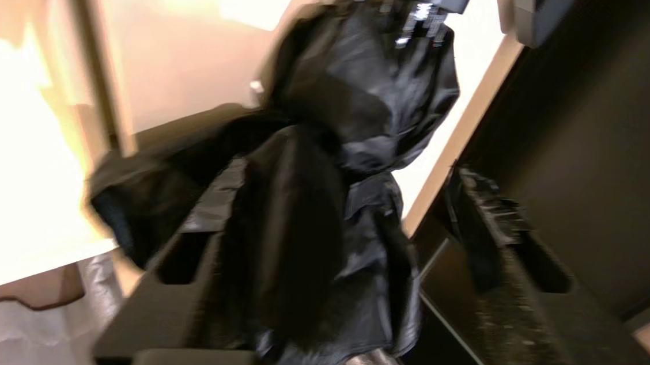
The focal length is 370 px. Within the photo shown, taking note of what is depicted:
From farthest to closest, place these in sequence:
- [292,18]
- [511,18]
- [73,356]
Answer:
1. [73,356]
2. [511,18]
3. [292,18]

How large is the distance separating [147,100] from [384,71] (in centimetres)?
9.0

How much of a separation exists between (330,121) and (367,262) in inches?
2.02

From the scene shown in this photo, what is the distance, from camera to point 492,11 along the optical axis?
0.223 m

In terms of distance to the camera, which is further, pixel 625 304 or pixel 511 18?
pixel 625 304

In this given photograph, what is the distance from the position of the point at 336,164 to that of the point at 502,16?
0.613ft

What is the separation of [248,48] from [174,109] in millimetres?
38

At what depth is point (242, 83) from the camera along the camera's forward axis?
15.7 cm

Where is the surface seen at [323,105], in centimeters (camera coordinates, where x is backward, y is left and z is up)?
(-10.7, 0.0, 2.2)

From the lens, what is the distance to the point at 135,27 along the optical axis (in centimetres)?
12.0

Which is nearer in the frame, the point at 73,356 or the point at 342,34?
the point at 342,34

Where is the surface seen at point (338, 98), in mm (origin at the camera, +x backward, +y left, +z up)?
(-107, -4, 23)

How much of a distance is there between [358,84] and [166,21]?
69mm

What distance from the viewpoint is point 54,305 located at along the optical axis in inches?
27.64

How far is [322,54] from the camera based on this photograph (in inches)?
4.14

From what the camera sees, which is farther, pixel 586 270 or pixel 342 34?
pixel 586 270

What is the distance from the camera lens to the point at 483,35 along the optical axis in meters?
0.238

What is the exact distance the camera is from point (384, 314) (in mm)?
133

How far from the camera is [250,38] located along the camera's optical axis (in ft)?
0.482

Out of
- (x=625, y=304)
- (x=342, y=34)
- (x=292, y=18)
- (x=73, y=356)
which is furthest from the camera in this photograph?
(x=73, y=356)

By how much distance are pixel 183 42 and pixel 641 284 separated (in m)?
0.443

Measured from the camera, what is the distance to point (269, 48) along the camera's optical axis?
152 mm

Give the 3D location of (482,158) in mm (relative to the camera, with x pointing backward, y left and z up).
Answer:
(-471, -196, 29)
